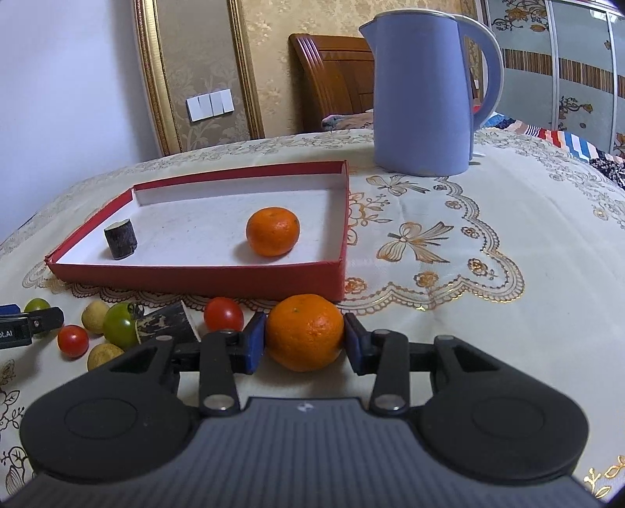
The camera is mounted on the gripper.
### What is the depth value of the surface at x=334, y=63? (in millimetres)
approximately 1130 mm

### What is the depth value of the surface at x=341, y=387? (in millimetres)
approximately 136 mm

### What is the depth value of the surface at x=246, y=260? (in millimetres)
approximately 241 mm

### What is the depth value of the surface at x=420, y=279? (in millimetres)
approximately 195 mm

